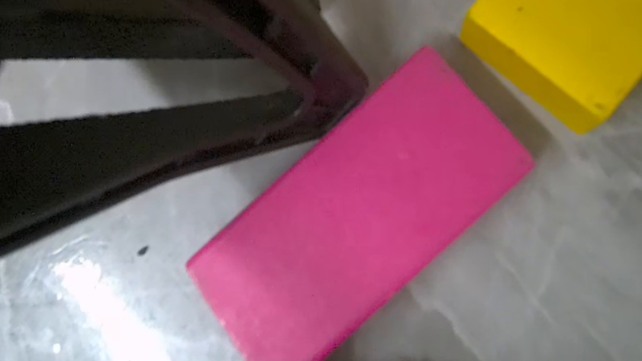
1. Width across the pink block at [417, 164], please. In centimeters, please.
3 cm.
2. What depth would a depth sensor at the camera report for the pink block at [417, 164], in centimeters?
9 cm.
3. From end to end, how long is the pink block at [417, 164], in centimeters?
6 cm.
